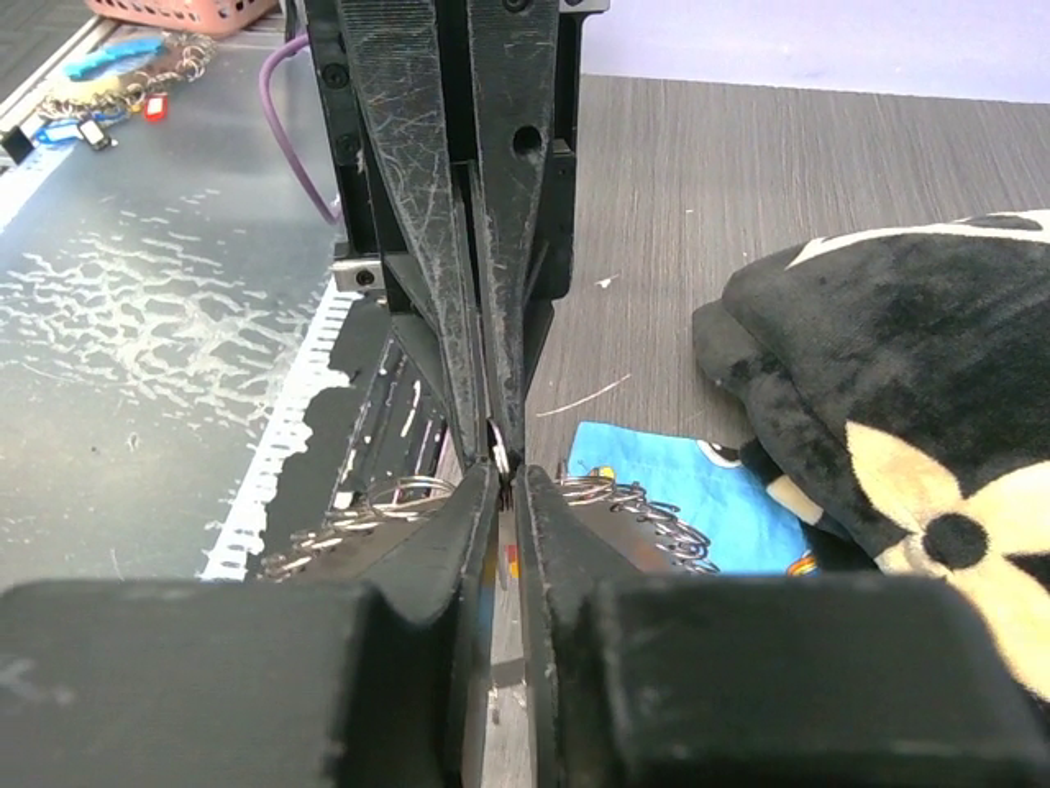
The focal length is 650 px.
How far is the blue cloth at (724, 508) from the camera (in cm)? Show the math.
Physical size: about 17.0 cm
Edge pixels: (588, 422), (811, 563)
Apparent size = sqrt((811 - 588)^2 + (563 - 422)^2) = 264 px
Distance = focal length * physical size / apparent size = 650 * 17.0 / 264 = 41.9 cm
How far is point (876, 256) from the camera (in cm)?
34.3
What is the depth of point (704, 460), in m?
0.444
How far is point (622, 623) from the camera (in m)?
0.037
